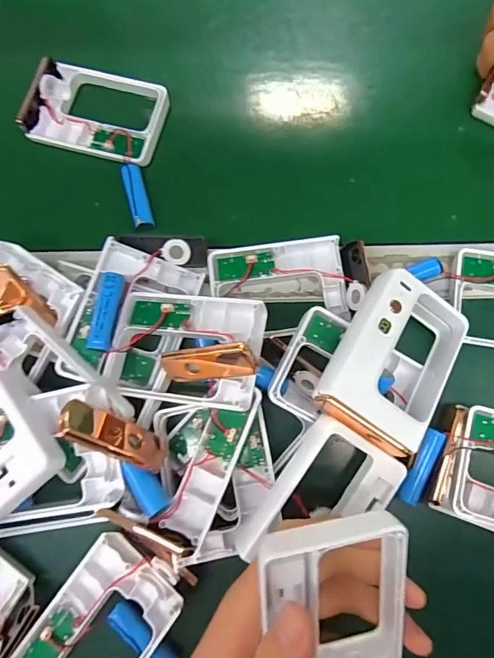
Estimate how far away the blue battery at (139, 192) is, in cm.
32.8
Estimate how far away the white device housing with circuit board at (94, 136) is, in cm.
33.8
